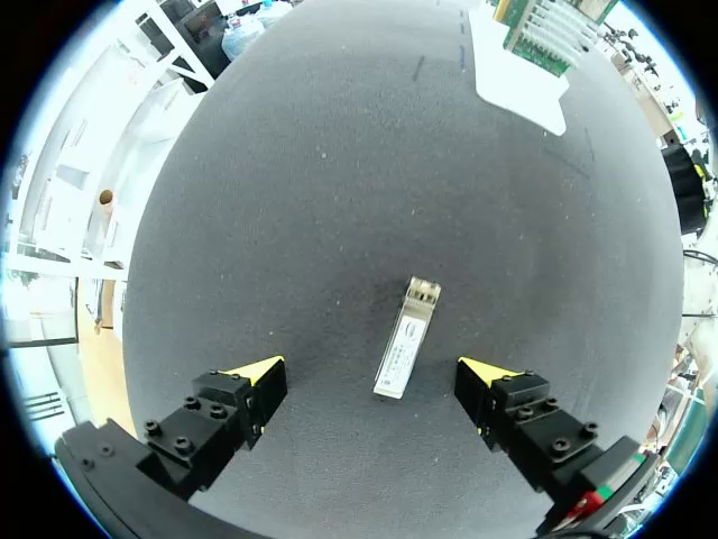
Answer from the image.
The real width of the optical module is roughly 0.6 in.
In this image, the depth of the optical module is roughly 4.0 in.
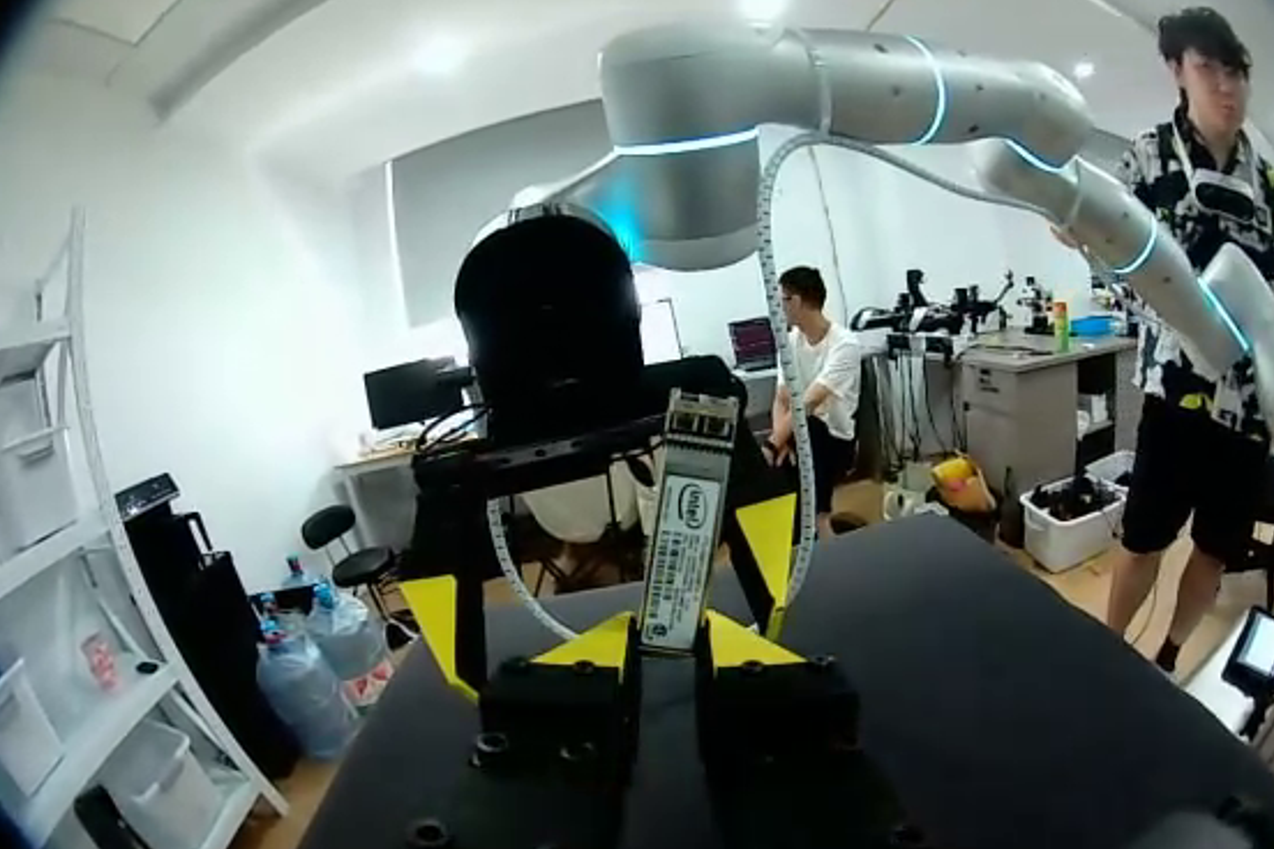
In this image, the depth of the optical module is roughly 3.9 in.
